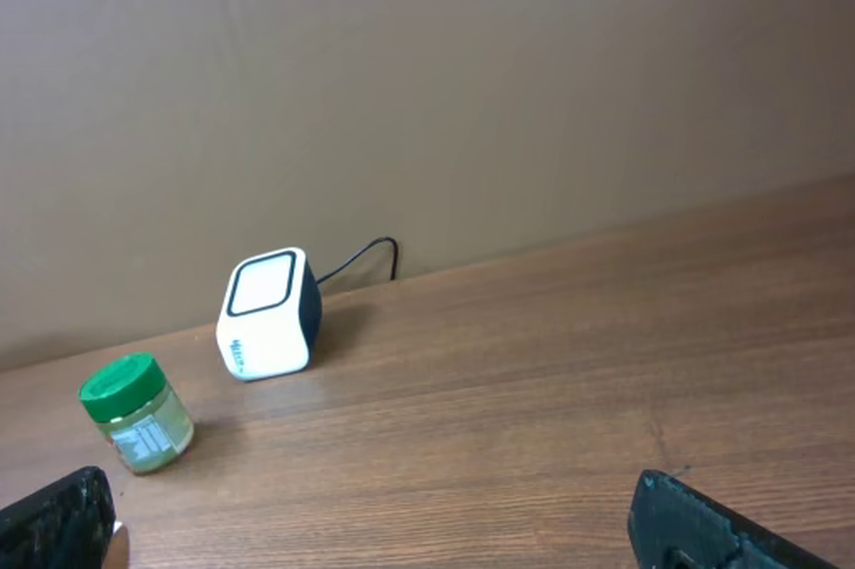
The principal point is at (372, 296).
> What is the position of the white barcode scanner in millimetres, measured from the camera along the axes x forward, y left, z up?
(523, 97, -9)
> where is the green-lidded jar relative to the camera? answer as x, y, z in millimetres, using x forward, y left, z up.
(428, 191, -86)
